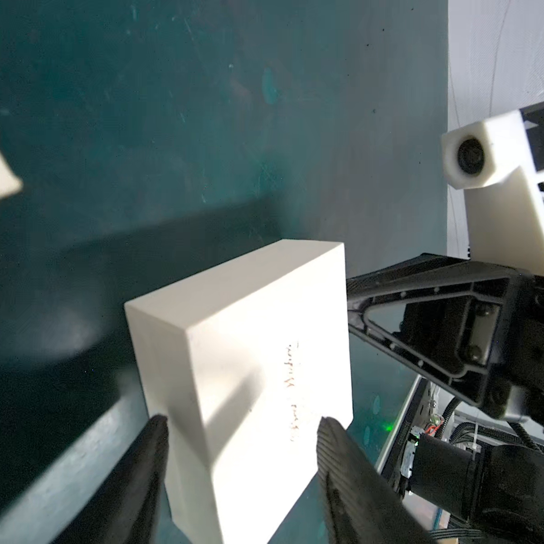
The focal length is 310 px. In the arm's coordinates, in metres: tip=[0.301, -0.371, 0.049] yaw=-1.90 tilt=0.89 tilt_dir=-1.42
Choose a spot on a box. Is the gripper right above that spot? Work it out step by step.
Box: at (237, 348)
Where the gripper would land: (241, 433)
Error right in the image: about -0.001 m
Error up in the image: about 0.026 m
Image right, in the arm's axes = (cos(yaw), sin(yaw)) = (cos(-1.90), sin(-1.90)) = (-0.323, -0.946)
Image up, in the arm's axes = (-sin(yaw), cos(yaw)) = (0.946, -0.323)
Move = error right * image right + error up * image up = -0.001 * (-0.323, -0.946) + 0.026 * (0.946, -0.323) = (0.025, -0.007) m
New position = tip + move = (0.301, -0.371) + (0.025, -0.007) = (0.326, -0.378) m
Length of the move = sqrt(0.025^2 + (-0.007)^2) = 0.026 m
Lined up (within 0.02 m)? 0.026 >= 0.02, so no
